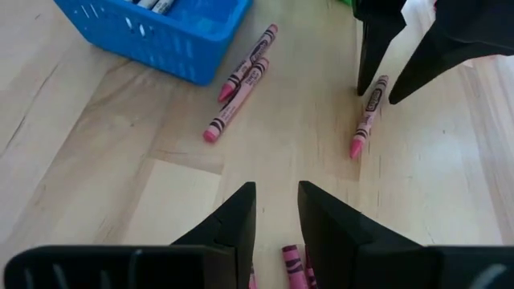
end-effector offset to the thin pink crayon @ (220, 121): Left by 1.3 inches, then up by 0.4 inches, then forward by 2.6 inches
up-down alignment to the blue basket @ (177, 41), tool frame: Up by 2.3 inches
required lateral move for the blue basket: Left
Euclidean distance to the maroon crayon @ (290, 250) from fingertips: 2.1 inches
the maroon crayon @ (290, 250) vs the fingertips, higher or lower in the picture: Lower
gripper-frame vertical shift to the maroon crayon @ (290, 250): Down by 1.9 inches
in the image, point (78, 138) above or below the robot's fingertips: Above
